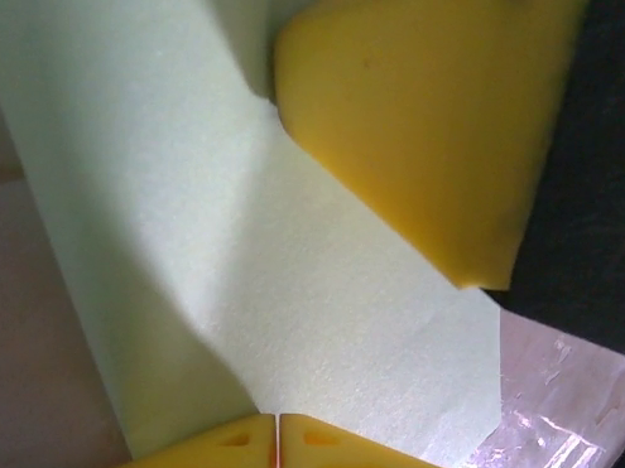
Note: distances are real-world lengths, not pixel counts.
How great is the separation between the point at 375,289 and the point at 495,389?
0.257 ft

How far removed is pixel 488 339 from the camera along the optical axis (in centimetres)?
14.1

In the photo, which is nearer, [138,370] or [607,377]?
[138,370]

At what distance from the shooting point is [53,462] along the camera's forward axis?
0.06m

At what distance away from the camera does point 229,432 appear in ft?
0.26

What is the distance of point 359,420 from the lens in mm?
110

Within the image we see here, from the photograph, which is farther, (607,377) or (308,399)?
(607,377)

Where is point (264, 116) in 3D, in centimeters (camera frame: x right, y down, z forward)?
(-0.7, -1.7, 7.2)

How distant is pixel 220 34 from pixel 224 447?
0.06 meters

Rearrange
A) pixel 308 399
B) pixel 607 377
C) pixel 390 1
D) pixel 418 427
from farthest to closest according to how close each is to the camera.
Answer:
pixel 607 377, pixel 418 427, pixel 308 399, pixel 390 1

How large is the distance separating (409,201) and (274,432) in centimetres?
4.6

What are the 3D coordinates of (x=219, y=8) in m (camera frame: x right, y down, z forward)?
(-0.012, -0.029, 0.063)

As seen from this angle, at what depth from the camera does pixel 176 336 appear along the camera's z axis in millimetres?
72

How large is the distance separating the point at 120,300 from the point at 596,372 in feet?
0.73

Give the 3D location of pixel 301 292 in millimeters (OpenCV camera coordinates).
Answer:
(-2, 10, 87)

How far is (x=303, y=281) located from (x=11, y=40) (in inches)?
2.19

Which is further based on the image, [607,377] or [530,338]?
[607,377]

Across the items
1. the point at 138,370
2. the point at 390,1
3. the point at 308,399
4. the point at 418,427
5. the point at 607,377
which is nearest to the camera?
the point at 390,1

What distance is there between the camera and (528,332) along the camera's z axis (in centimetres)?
15.9

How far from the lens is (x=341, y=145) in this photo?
0.208 ft

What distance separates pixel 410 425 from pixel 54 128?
108 mm

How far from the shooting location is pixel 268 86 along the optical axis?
2.81 inches

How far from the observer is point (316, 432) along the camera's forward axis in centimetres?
8.0
